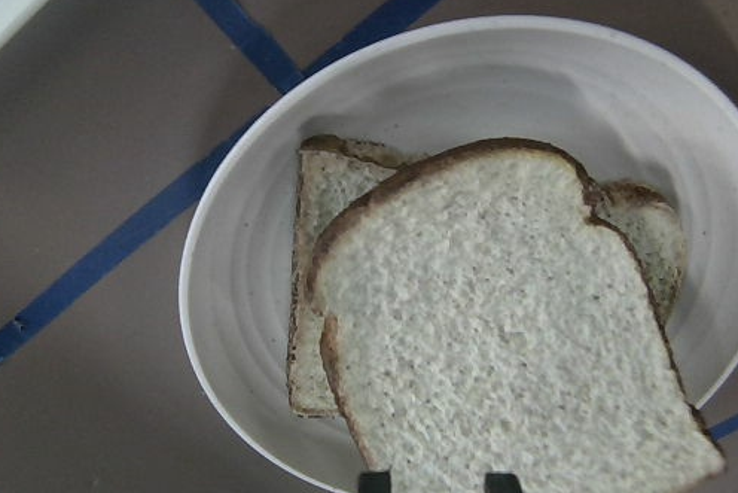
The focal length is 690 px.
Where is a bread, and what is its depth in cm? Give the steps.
Pixel: (494, 337)
Endpoints: (347, 422), (645, 287)
Size in pixels = sqrt((645 - 347)^2 + (422 - 287)^2) = 327 px
Real size ≈ 9.8 cm
Distance from the camera = focal length * real size / size in pixels = 690 * 9.8 / 327 = 20.7 cm
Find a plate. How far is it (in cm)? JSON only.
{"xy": [586, 88], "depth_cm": 20.0}
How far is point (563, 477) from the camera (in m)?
0.213
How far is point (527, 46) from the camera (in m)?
0.184
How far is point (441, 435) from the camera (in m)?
0.209
